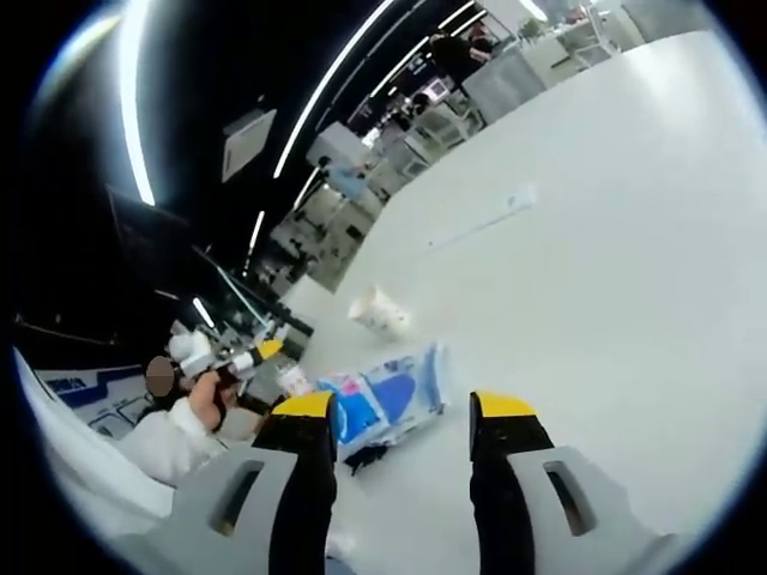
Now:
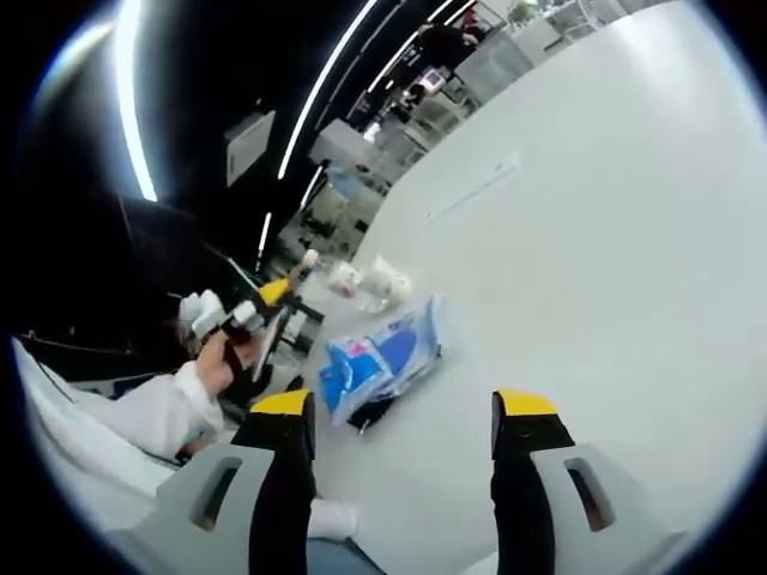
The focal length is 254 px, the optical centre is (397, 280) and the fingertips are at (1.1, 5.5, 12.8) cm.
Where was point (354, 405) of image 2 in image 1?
[350, 452]
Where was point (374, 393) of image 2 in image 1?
[370, 441]
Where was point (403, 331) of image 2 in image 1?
[401, 375]
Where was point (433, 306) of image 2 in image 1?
[435, 356]
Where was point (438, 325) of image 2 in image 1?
[439, 379]
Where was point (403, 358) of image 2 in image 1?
[400, 406]
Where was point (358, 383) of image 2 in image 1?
[354, 434]
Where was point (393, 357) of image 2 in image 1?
[390, 404]
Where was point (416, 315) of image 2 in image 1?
[416, 363]
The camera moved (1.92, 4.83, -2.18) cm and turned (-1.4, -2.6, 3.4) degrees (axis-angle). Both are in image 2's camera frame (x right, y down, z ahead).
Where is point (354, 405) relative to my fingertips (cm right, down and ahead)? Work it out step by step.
Match in image 1: (350, 452)
Lens distortion: too large to triangulate
Depth: about 26.7 cm
Right of the camera: about -5.1 cm
Down from the camera: about 14.5 cm
Offset = (right, down, depth) - fingertips = (-5.1, 14.5, 26.7) - (1.1, 5.5, 12.8) = (-6.2, 9.0, 13.9) cm
Would the fingertips close on that exact spot? no
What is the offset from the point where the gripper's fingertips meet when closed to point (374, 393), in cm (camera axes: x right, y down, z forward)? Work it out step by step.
Match in image 1: (370, 441)
Lens distortion: too large to triangulate
Depth: about 28.0 cm
Right of the camera: about -2.8 cm
Down from the camera: about 13.5 cm
Offset = (right, down, depth) - fingertips = (-2.8, 13.5, 28.0) - (1.1, 5.5, 12.8) = (-3.9, 8.0, 15.2) cm
Would the fingertips close on that exact spot? no
